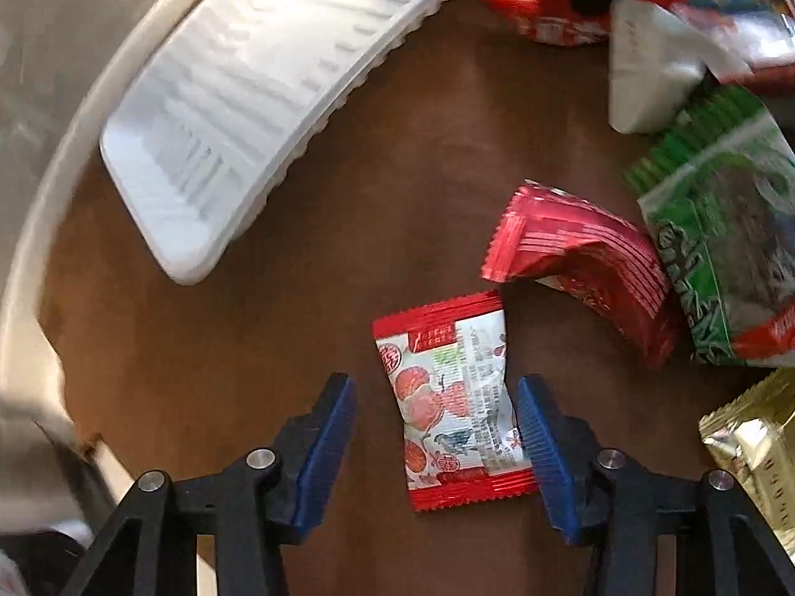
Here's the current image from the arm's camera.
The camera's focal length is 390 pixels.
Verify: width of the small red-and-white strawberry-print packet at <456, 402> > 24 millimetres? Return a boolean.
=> True
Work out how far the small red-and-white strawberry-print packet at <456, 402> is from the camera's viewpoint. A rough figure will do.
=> 12 centimetres
